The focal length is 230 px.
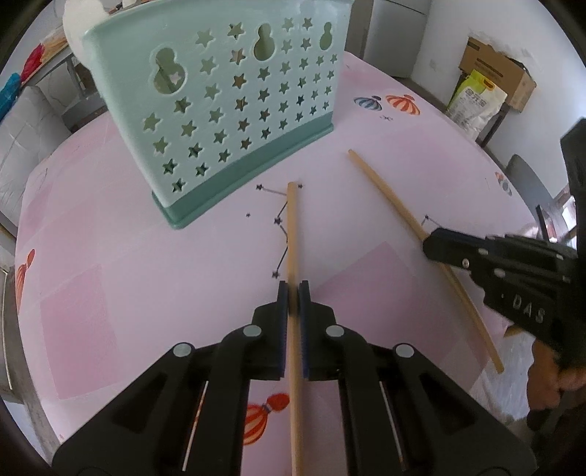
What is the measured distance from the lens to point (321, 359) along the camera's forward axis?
6.7cm

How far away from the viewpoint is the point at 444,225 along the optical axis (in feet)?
0.541

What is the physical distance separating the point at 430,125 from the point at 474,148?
8.6 centimetres

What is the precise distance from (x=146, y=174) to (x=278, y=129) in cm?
10.6

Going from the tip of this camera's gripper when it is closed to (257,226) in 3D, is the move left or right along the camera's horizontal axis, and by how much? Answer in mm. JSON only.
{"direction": "left", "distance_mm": 25}

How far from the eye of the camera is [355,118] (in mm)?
240

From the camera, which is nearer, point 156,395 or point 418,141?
point 156,395

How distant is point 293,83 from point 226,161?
77 mm

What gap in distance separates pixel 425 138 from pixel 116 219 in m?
0.352

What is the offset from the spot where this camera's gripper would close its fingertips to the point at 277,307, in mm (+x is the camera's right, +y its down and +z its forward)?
(-7, -2, -35)

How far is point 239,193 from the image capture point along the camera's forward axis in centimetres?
16.9

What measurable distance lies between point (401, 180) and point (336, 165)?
2.47 inches

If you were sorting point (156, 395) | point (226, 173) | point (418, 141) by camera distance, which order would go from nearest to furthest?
1. point (156, 395)
2. point (226, 173)
3. point (418, 141)

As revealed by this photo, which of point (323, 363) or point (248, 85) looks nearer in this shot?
point (323, 363)

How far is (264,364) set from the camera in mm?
64

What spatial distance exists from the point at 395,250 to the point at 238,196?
0.405ft

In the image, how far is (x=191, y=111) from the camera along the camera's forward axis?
0.327 ft

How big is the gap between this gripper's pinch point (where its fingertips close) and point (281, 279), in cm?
1.2

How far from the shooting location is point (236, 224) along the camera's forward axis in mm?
155

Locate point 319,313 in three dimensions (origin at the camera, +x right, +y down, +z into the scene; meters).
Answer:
(0.010, 0.034, 0.090)

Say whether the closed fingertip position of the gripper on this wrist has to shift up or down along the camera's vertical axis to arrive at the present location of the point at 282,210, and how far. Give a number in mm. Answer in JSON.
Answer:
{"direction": "up", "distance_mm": 51}

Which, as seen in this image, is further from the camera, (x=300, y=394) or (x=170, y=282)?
(x=170, y=282)

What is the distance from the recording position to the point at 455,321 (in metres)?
0.122

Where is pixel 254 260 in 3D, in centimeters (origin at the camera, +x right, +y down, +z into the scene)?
(-2.6, 1.8, 14.2)

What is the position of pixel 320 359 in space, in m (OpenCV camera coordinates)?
(0.009, 0.043, 0.067)

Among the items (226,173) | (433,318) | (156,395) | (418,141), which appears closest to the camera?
(156,395)

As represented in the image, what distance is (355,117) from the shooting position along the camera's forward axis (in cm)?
24.1
